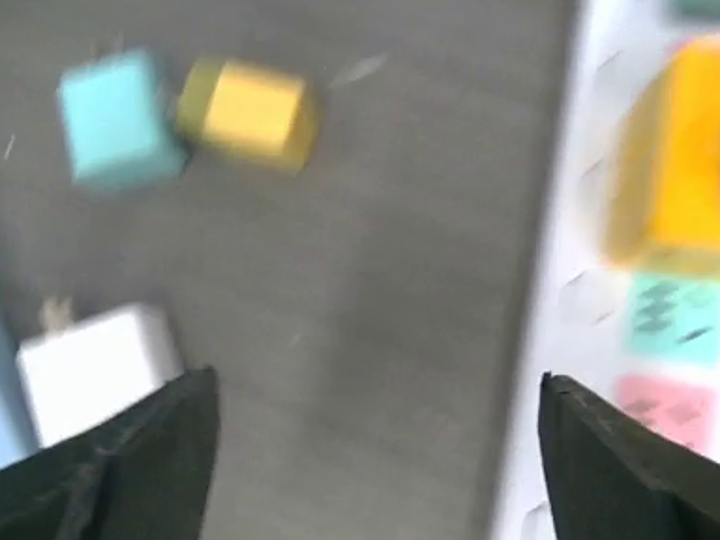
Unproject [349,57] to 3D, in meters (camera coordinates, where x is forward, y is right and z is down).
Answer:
(0.315, -0.004, -0.090)

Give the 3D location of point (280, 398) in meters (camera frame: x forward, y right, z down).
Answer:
(0.301, -0.033, 0.053)

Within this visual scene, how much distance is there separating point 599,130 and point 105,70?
19.4cm

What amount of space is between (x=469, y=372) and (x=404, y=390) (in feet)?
0.09

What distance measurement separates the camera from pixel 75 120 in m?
0.30

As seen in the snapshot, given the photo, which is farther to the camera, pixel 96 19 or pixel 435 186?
pixel 96 19

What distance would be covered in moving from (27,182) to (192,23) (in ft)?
0.33

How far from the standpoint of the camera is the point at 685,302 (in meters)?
0.25

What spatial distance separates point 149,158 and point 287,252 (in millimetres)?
67

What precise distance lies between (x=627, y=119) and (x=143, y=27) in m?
0.21

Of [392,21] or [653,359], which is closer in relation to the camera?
[653,359]

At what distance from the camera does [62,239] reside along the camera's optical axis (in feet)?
1.06

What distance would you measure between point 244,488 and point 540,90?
203 mm

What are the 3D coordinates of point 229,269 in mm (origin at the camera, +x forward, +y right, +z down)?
(311, -54, 0)

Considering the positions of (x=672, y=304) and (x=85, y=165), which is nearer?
(x=672, y=304)

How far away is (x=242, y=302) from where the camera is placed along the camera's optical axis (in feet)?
1.01

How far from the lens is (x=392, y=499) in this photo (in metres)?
0.29

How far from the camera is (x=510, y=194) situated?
29.8 centimetres

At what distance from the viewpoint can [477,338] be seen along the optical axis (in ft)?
0.96

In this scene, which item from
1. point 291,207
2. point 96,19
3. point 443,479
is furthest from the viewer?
point 96,19

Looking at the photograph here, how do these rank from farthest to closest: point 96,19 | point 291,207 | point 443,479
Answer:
1. point 96,19
2. point 291,207
3. point 443,479

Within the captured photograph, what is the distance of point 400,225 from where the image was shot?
0.993 feet

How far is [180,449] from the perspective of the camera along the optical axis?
0.414ft
